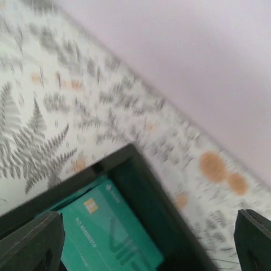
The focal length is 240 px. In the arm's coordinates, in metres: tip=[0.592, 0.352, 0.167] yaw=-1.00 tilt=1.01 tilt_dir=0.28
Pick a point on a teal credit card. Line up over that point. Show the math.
Teal credit card: pixel (109, 237)
Spot straight below the gripper: (91, 247)
Offset right in the image ≈ 0.015 m
Offset up in the image ≈ 0.008 m
Image right, in the arm's axes = (cos(yaw), sin(yaw)) = (cos(-1.00), sin(-1.00)) = (0.540, -0.841)
Image up, in the arm's axes = (-sin(yaw), cos(yaw)) = (0.841, 0.540)
Move = offset right × image right + offset up × image up = 0.015 × (0.540, -0.841) + 0.008 × (0.841, 0.540) = (0.015, -0.008) m
Goal = tip + move = (0.592, 0.352) + (0.015, -0.008) = (0.607, 0.344) m
Length of the move = √(0.015² + (-0.008)²) = 0.017 m
Lined up already (within 0.02 m)? 0.017 < 0.02, so yes
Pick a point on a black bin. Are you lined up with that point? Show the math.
Black bin: pixel (155, 197)
Spot straight below the gripper: (91, 247)
Offset right in the image ≈ 0.033 m
Offset up in the image ≈ 0.031 m
Image right, in the arm's axes = (cos(yaw), sin(yaw)) = (cos(-1.00), sin(-1.00)) = (0.540, -0.841)
Image up, in the arm's axes = (-sin(yaw), cos(yaw)) = (0.841, 0.540)
Move = offset right × image right + offset up × image up = 0.033 × (0.540, -0.841) + 0.031 × (0.841, 0.540) = (0.044, -0.011) m
Goal = tip + move = (0.592, 0.352) + (0.044, -0.011) = (0.636, 0.341) m
Length of the move = √(0.044² + (-0.011)²) = 0.045 m
Lined up (within 0.02 m)? 0.045 ≥ 0.02, so no
